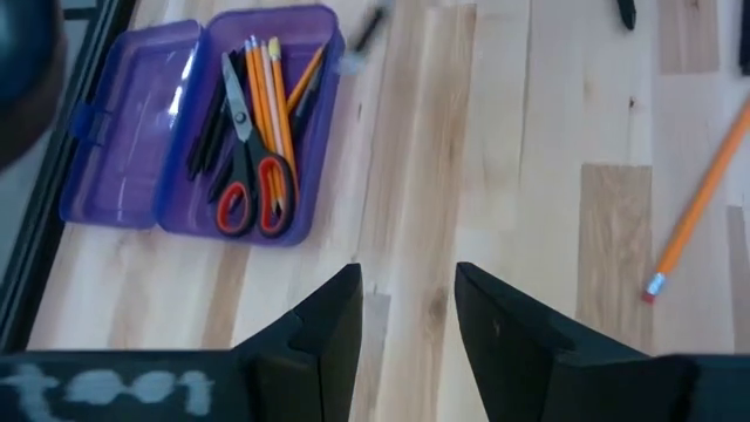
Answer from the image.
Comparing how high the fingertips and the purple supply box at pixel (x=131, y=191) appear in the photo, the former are lower.
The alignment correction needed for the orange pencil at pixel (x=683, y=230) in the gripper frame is 19.6 centimetres right and 4.1 centimetres down.
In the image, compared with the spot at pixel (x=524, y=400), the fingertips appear higher.
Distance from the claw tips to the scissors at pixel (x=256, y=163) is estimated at 24.4 centimetres.
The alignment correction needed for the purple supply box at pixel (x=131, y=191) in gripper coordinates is 25.8 centimetres left and 5.2 centimetres down.
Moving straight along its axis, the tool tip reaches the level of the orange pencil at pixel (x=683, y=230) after 13.9 centimetres.
